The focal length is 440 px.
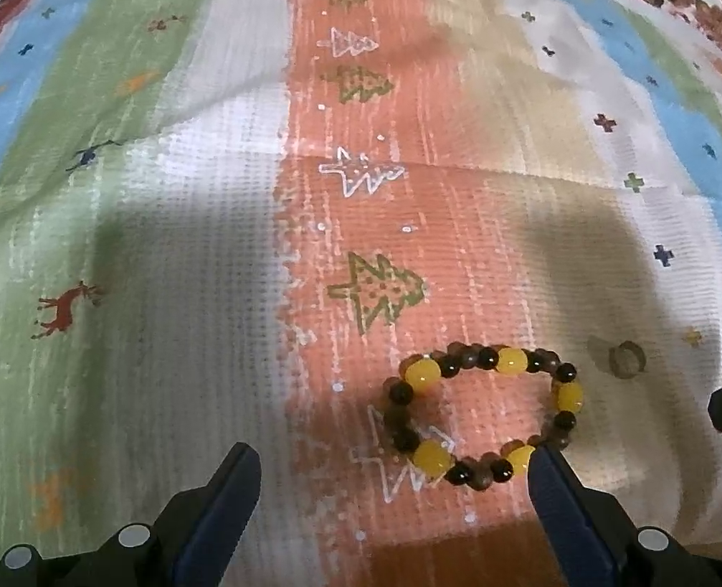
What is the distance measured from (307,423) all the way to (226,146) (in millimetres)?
143

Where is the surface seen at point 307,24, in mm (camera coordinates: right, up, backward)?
(-42, 197, -278)

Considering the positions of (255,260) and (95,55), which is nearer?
(255,260)

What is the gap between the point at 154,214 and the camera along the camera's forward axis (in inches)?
7.45

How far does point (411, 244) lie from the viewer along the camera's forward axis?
20.4 centimetres

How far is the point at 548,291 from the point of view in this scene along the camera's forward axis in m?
0.206

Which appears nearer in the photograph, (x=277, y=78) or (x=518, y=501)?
(x=518, y=501)

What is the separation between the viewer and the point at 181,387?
15.8cm

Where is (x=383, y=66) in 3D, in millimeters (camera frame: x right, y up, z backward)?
(12, 149, -261)

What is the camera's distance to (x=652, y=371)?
194mm

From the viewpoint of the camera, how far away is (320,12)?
11.35 inches

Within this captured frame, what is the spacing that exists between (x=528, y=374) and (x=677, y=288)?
0.442 ft

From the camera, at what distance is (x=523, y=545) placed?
148 mm

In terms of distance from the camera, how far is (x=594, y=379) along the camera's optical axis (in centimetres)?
18.7

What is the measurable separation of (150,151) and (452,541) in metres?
0.221

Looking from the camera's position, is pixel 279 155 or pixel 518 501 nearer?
pixel 518 501

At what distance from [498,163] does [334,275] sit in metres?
0.122
